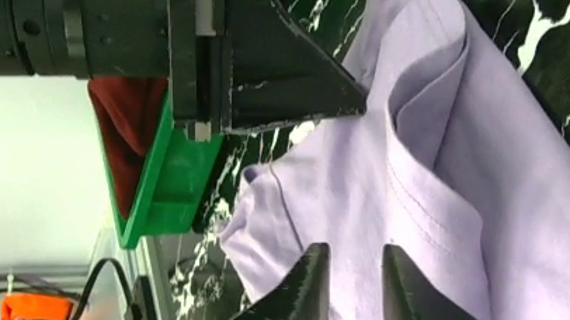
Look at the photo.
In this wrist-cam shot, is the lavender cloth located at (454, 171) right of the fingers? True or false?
true
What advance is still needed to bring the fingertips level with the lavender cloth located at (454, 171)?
about 3.0 inches
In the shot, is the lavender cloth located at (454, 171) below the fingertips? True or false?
false
